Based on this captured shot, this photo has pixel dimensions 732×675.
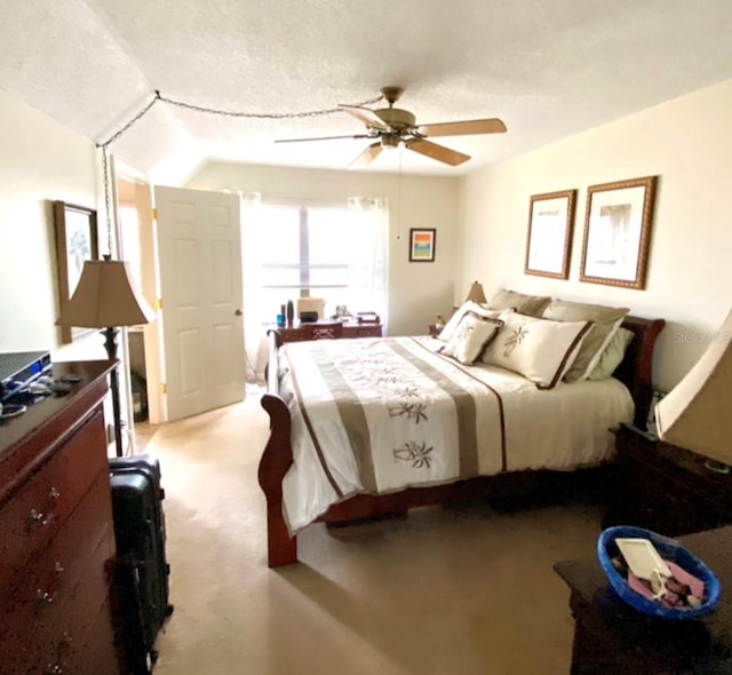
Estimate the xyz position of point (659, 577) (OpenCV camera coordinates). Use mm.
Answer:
(626, 511, 955)

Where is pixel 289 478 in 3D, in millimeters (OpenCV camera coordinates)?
(-357, 663, 2102)

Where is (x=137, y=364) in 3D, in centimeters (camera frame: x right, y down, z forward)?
(-215, 25, 421)

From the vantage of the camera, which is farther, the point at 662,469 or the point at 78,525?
the point at 662,469

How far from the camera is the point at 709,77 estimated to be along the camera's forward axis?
227 cm

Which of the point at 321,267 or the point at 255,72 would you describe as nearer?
the point at 255,72

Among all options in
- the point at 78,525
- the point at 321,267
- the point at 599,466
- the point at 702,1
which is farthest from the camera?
the point at 321,267

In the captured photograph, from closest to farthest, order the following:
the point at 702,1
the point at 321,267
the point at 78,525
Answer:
the point at 78,525 → the point at 702,1 → the point at 321,267

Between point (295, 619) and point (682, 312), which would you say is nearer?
point (295, 619)

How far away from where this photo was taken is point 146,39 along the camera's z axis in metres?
1.89

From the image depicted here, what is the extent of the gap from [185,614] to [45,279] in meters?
1.63

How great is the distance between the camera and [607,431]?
2.53 m

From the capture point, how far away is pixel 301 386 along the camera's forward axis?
2512 mm

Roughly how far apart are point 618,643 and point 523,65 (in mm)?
2307

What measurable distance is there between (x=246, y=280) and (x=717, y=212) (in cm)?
400

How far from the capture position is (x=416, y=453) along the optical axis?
2.24 m

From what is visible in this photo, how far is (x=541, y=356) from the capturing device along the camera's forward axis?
2682 millimetres

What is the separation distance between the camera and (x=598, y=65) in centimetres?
214

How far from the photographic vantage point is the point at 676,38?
186cm

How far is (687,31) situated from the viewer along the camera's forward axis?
180 cm

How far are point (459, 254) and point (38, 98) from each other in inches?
167

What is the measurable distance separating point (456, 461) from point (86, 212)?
95.2 inches

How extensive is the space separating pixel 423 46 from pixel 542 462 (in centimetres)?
213
